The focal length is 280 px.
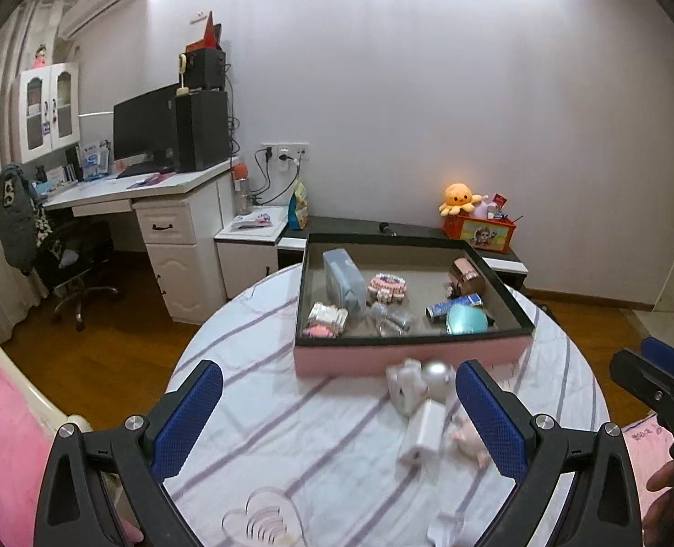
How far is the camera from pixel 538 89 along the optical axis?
95.1cm

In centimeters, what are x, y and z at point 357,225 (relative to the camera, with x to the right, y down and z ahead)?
(10.3, -24.6, 141.9)

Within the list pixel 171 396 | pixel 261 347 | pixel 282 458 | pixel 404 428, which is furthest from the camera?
pixel 261 347

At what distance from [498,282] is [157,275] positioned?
1.334 metres

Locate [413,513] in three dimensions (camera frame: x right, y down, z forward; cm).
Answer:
(6.2, 19.4, 15.9)

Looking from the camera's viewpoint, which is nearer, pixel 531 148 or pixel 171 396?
pixel 171 396

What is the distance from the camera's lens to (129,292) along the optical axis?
4.852ft

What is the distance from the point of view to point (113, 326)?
1.217m

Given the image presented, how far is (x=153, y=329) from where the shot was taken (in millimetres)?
1251

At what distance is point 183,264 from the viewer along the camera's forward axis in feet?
3.613

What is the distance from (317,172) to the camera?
1.375 metres

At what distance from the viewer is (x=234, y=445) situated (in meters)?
0.207

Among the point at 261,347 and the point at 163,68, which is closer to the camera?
the point at 261,347

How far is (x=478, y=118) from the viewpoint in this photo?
3.675 ft

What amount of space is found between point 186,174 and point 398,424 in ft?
3.991

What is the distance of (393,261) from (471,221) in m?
0.921

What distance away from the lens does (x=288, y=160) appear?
4.398ft

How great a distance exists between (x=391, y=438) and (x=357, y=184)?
1311 millimetres

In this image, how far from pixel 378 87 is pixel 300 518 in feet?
4.773

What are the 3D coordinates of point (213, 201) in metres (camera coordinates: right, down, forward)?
(-0.549, -0.322, 1.147)

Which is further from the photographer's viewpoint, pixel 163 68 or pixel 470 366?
pixel 163 68

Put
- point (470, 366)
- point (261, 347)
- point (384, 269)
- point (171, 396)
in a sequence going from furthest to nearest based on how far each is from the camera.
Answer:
point (384, 269) > point (261, 347) > point (470, 366) > point (171, 396)

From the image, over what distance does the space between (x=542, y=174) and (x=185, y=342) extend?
6.848 ft
